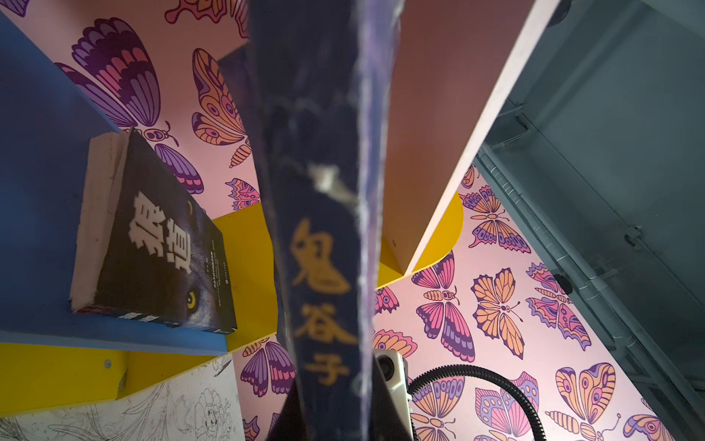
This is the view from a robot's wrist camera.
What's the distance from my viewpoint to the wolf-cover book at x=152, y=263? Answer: 214 mm.
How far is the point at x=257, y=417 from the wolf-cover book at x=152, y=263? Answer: 612 mm.
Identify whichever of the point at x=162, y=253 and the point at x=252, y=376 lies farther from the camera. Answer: The point at x=252, y=376.
